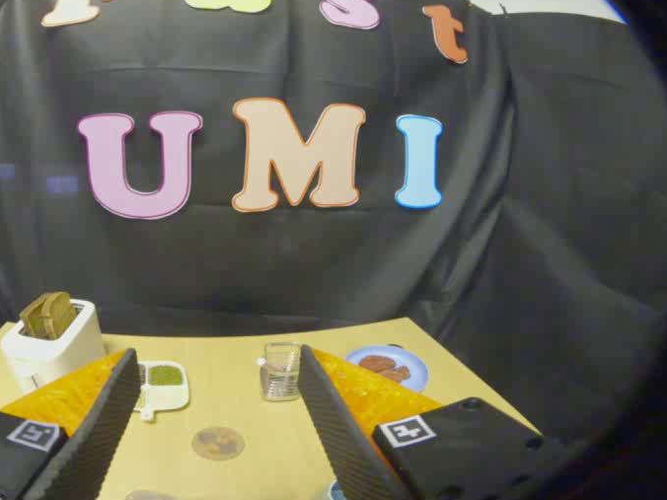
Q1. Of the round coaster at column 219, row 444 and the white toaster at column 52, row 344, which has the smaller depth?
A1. the white toaster

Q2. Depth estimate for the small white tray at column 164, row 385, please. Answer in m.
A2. ~0.503 meters

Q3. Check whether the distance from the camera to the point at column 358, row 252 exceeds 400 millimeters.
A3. yes

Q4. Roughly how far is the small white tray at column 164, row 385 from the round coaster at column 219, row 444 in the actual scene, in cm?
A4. ~18.0 centimeters

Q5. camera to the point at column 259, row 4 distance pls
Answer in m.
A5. ~0.602 meters

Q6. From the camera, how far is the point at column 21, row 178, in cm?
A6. ~50.8 centimeters

